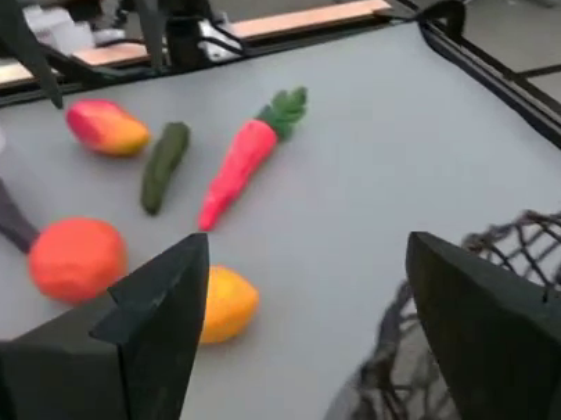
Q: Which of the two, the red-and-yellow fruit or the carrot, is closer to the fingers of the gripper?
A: the carrot
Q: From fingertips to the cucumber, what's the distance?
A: 39.0 cm
